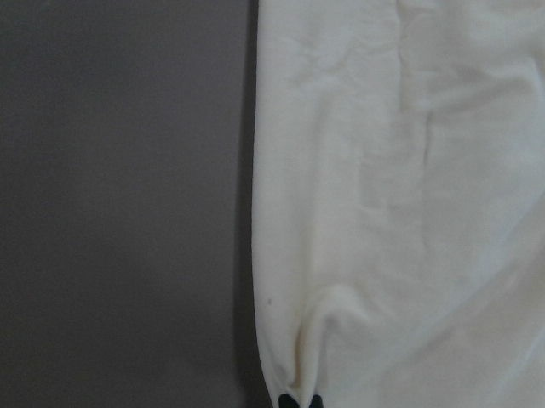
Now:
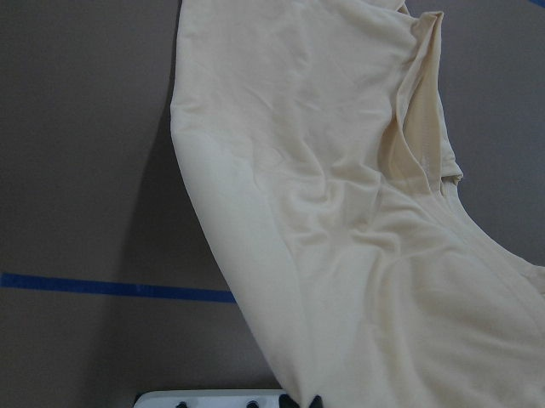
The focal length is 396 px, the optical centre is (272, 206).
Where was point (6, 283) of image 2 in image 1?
out of view
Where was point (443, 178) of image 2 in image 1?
out of view
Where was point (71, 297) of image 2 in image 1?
out of view
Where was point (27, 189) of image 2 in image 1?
out of view
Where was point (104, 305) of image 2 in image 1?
out of view
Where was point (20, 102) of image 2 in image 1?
out of view
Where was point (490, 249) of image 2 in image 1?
out of view
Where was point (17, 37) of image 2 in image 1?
out of view
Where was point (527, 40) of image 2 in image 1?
out of view
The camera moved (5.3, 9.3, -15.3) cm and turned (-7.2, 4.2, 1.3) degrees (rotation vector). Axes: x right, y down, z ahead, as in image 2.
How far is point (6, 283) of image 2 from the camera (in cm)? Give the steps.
In image 1: out of view, so can't triangulate
Depth by eye ≈ 28.6 cm
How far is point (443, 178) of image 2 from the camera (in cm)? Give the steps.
In image 1: out of view, so can't triangulate
Depth by eye ≈ 39.8 cm
